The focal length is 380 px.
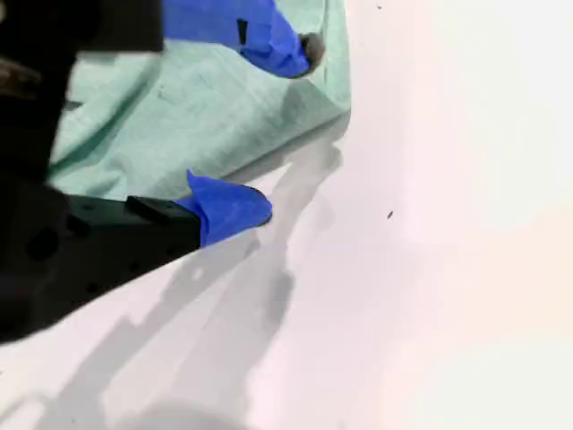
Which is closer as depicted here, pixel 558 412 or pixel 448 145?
pixel 558 412

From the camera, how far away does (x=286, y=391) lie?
5.30 inches

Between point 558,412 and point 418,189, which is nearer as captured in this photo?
point 558,412

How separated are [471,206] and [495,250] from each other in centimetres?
2.0

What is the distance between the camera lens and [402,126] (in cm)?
17.2

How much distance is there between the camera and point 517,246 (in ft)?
0.442

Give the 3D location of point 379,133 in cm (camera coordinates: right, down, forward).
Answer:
(3.3, -3.7, 17.4)

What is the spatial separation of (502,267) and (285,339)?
82mm

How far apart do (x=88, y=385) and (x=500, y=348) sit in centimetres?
15.3

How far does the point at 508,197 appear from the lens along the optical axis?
0.143m

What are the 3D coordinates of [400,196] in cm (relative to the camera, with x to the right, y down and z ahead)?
(3.8, -0.5, 15.6)

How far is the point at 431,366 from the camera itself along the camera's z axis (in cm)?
12.6

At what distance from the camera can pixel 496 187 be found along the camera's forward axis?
0.146 meters

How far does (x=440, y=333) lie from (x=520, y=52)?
0.134 metres

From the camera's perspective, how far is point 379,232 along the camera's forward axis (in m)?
0.152

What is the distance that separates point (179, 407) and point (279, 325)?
0.047 metres

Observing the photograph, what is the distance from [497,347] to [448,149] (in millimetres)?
83

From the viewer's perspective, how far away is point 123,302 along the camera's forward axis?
0.559 ft

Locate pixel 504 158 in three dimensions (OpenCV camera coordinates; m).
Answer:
(0.076, -0.021, 0.151)

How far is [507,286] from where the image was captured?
130 millimetres

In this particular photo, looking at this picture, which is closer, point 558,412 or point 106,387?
point 558,412
